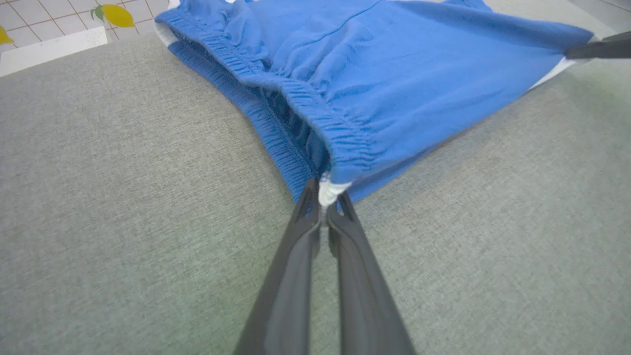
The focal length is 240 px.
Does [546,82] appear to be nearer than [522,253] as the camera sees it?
No

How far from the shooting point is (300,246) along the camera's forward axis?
0.239 ft

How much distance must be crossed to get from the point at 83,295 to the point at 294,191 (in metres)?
0.106

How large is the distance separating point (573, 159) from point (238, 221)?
0.242 metres

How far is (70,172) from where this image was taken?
0.420 feet

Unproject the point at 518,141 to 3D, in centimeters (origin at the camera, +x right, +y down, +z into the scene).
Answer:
(15.0, -2.0, 17.3)

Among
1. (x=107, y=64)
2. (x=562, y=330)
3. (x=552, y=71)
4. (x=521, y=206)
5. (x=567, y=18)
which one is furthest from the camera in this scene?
(x=567, y=18)

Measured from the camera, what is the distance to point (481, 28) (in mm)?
229

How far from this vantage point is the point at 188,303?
104mm

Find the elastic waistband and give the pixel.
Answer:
[340, 143]

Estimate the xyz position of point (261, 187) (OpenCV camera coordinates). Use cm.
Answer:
(-3.0, 1.1, 13.4)

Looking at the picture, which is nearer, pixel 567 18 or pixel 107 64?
pixel 107 64

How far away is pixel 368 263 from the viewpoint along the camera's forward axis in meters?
0.067

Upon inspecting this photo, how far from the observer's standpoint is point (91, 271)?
0.106 m

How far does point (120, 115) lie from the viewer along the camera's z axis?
0.150m

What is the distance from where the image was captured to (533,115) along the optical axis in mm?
188

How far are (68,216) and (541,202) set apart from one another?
0.903 ft

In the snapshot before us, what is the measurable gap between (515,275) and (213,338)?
156mm
